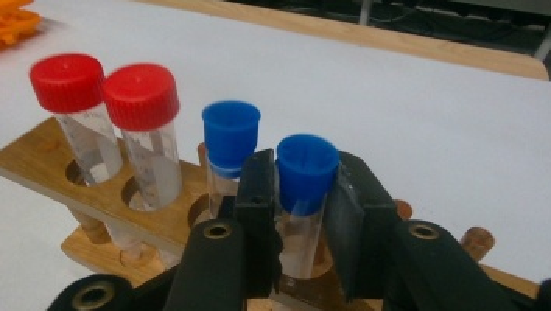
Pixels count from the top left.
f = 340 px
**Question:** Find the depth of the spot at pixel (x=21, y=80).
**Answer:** 33.6 cm.

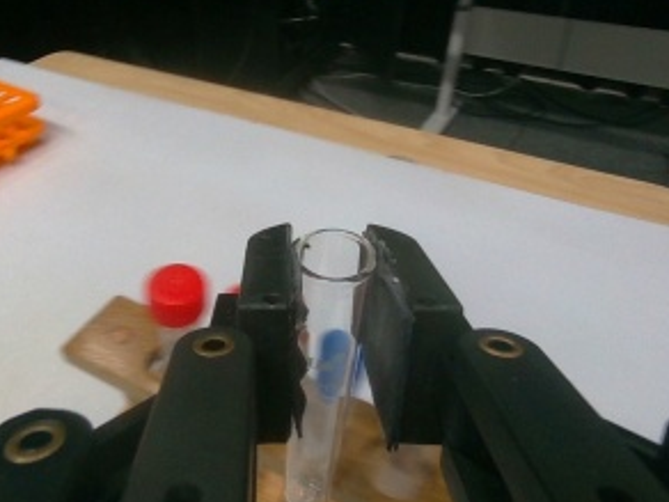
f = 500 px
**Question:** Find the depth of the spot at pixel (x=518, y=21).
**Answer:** 156.2 cm.

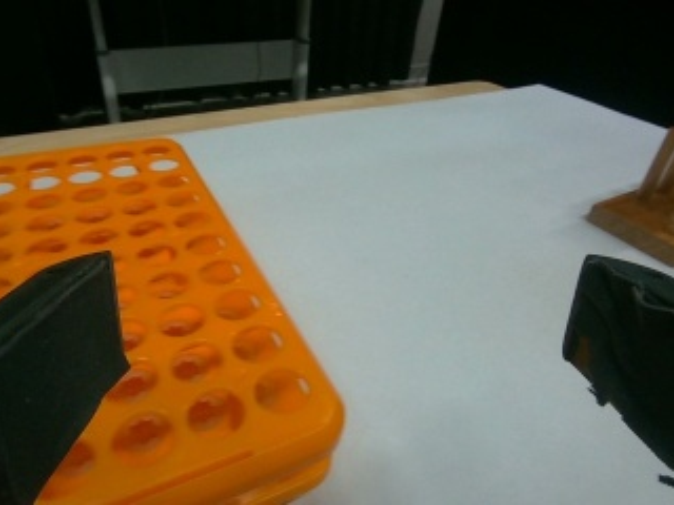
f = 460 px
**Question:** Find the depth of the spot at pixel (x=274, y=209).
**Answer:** 33.4 cm.

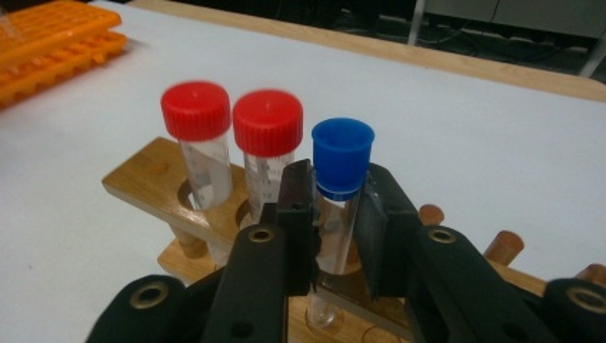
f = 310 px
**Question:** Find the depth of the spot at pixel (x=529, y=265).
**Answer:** 19.3 cm.

